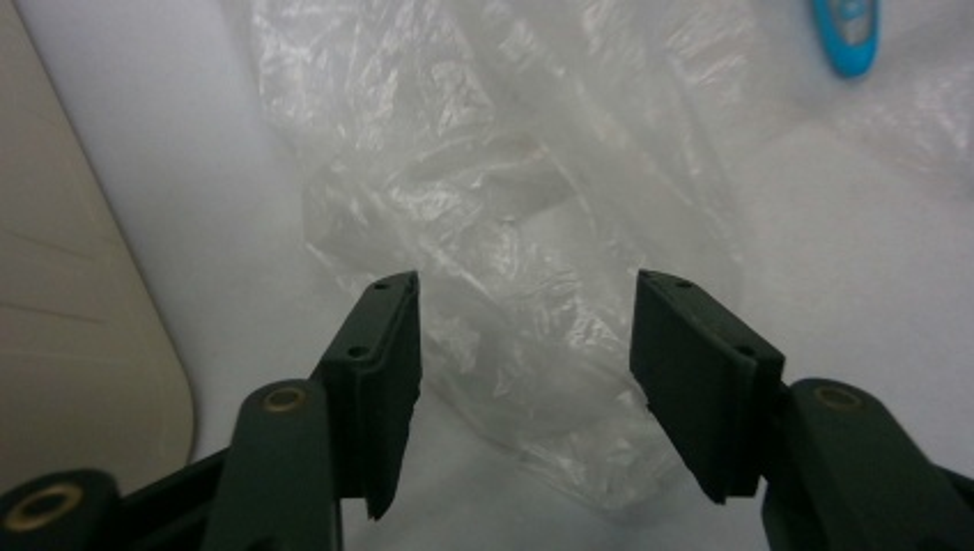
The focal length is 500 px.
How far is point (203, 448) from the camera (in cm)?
13.2
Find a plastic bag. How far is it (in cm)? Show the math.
Position in the image: (488, 122)
Edges: (343, 284), (715, 164)
Apparent size = sqrt((715 - 343)**2 + (284 - 164)**2) = 391 px
Real size ~ 10.6 cm
Distance = focal length * real size / apparent size = 500 * 10.6 / 391 = 13.6 cm
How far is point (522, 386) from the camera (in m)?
0.126
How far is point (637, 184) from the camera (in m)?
0.134
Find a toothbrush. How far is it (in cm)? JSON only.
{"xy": [853, 47], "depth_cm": 13.4}
